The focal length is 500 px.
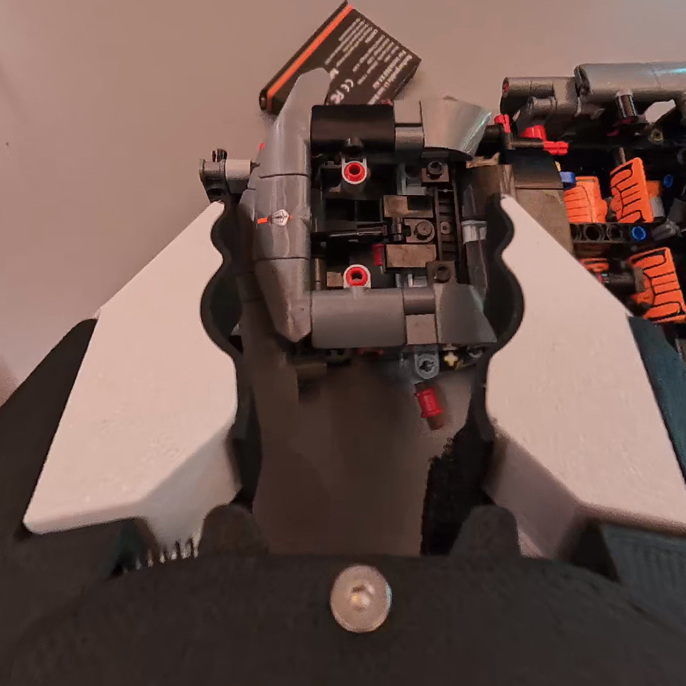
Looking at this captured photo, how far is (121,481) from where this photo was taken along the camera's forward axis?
0.069 m

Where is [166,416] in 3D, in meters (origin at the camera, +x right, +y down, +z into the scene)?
(-0.025, 0.009, 0.076)

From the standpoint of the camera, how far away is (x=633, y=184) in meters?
0.152

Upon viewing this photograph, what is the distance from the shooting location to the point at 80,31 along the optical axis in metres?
0.180

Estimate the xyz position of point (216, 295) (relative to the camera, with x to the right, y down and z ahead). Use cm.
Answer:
(-2.5, -1.1, 10.0)

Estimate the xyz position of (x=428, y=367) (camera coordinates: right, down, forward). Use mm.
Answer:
(25, 5, 146)

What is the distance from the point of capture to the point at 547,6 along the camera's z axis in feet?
0.667

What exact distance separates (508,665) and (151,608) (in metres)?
0.034

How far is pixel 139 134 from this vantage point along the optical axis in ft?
0.584

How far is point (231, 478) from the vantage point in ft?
0.256

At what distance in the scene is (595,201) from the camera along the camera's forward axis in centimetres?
15.7

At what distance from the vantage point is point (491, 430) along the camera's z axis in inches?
2.86

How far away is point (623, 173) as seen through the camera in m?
0.154
